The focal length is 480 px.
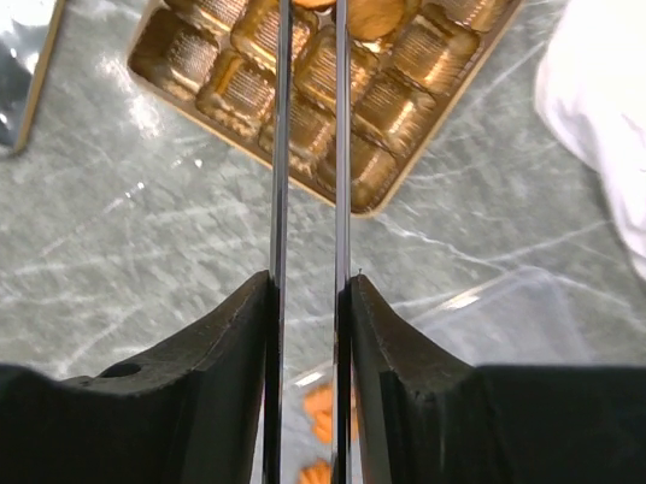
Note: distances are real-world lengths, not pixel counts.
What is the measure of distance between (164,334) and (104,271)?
0.07m

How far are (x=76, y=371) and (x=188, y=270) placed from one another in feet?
0.44

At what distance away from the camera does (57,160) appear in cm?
34.6

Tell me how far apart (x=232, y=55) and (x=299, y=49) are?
4.4 cm

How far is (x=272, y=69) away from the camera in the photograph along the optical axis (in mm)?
307

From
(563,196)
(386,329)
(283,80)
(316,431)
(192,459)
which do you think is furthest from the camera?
(316,431)

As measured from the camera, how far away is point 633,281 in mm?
381

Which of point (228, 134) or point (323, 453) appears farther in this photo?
point (323, 453)

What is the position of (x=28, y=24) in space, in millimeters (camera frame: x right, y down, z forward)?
(-202, -149, 317)

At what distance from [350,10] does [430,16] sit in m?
0.05

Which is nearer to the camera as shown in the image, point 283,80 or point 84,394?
point 84,394

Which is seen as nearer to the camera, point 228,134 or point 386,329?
point 386,329

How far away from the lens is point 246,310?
11.2 cm

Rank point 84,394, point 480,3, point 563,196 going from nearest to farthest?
1. point 84,394
2. point 480,3
3. point 563,196

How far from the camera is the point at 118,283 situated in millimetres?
376

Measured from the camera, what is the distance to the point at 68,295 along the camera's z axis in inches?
14.89

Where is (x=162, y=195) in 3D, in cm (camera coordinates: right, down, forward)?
(-12.1, -3.5, 35.5)

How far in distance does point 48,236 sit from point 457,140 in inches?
12.54

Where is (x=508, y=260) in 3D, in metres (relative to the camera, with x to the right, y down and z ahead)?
(0.146, 0.015, 0.374)

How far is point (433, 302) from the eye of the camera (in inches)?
15.12

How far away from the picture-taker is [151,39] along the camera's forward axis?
275 mm

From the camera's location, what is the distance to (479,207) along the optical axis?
36.1cm

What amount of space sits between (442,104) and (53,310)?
33.5cm
